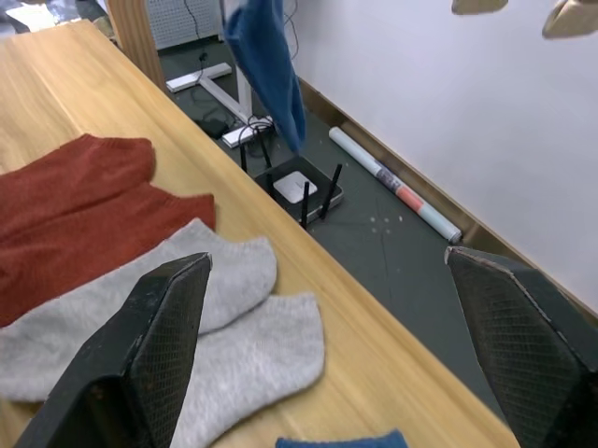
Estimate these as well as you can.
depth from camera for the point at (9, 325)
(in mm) 253 mm
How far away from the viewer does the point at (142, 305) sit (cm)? 7.2 cm
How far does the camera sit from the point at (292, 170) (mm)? 1168 mm
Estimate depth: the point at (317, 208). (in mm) 1071 mm
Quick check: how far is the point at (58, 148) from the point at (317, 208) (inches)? 30.1 in
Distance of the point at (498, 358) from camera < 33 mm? no
